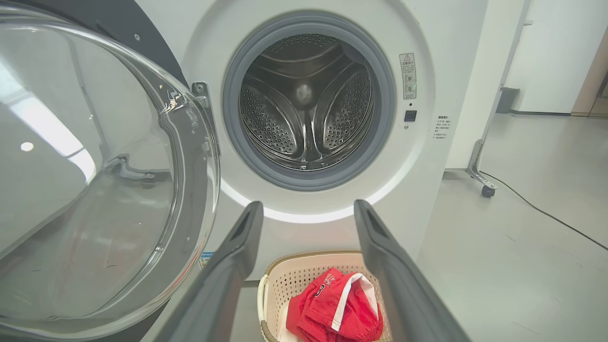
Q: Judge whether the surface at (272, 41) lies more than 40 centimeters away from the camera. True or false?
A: false
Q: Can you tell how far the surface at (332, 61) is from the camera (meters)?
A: Estimated at 0.39 meters.
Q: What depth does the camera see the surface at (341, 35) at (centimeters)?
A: I'd estimate 34 centimeters.
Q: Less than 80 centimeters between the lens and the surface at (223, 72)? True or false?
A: true
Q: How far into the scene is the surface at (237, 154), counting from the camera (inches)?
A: 17 inches.
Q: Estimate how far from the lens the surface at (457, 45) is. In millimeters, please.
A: 340 millimeters.
